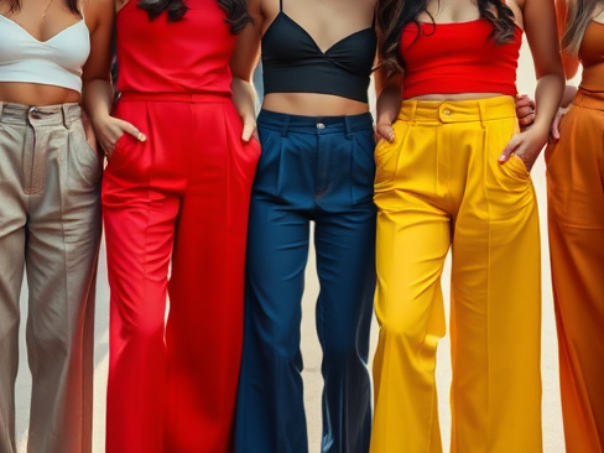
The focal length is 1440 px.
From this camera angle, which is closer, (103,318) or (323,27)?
(323,27)

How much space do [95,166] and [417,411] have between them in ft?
3.73

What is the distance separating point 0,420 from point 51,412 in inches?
5.5

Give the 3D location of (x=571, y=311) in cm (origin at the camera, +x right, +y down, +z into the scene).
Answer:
(77, 24, 412)

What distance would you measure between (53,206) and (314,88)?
81cm

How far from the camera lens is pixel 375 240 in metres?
4.14

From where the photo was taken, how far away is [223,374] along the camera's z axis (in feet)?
13.6

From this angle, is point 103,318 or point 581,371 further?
point 103,318

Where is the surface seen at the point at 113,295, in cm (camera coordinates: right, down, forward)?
(-53, 19, 411)

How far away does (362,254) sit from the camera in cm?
414

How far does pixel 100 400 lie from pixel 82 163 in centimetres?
202

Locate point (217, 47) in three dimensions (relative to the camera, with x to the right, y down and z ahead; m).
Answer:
(-0.24, -0.51, 4.12)

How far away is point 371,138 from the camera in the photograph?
4.19 m

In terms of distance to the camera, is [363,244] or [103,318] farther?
[103,318]

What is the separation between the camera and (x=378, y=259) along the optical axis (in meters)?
4.07

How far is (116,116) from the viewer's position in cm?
415

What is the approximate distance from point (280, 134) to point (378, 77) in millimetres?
387

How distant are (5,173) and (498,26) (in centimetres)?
143

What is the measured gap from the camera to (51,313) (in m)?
4.06

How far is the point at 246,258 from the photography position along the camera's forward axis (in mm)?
4154

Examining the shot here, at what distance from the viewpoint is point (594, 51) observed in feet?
13.2
